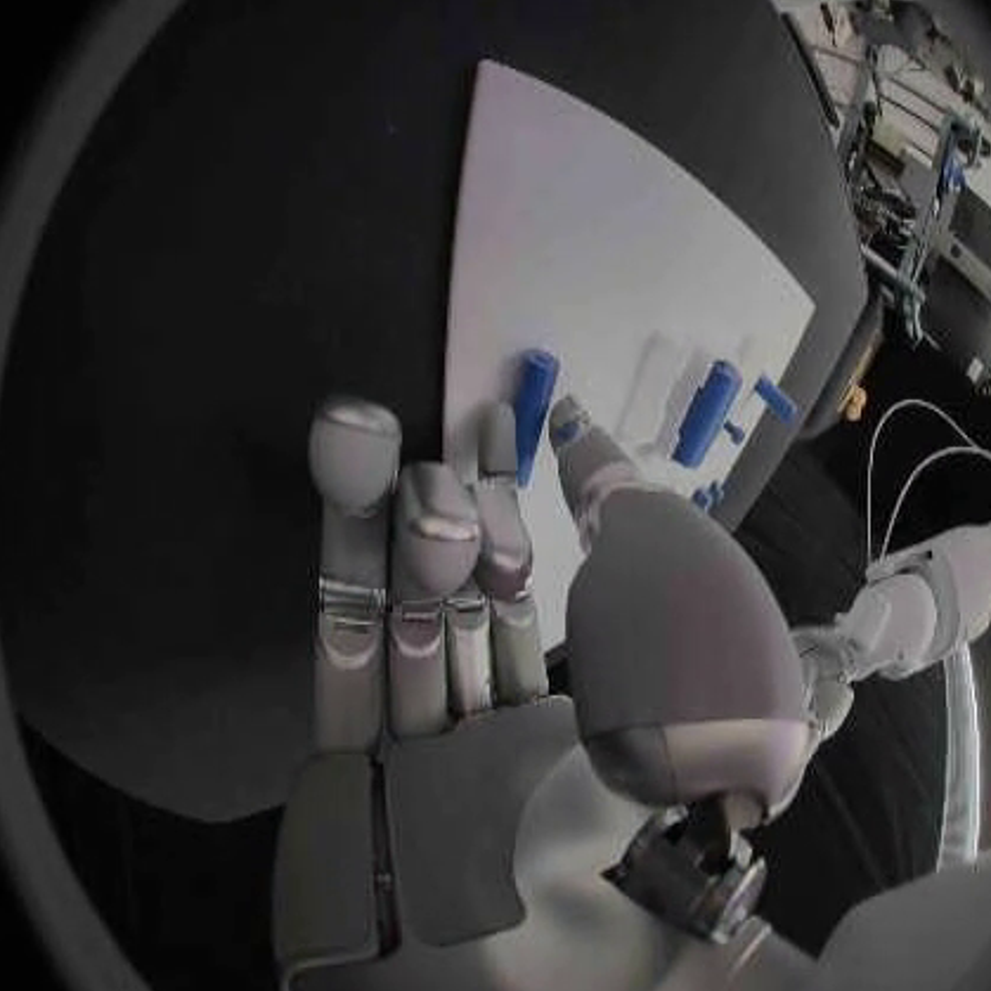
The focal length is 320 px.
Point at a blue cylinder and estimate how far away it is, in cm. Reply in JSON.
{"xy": [708, 410], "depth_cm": 17.2}
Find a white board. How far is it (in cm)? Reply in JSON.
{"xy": [578, 240], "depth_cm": 9.8}
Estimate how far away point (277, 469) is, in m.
0.09
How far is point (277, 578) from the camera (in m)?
0.12
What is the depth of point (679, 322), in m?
0.15
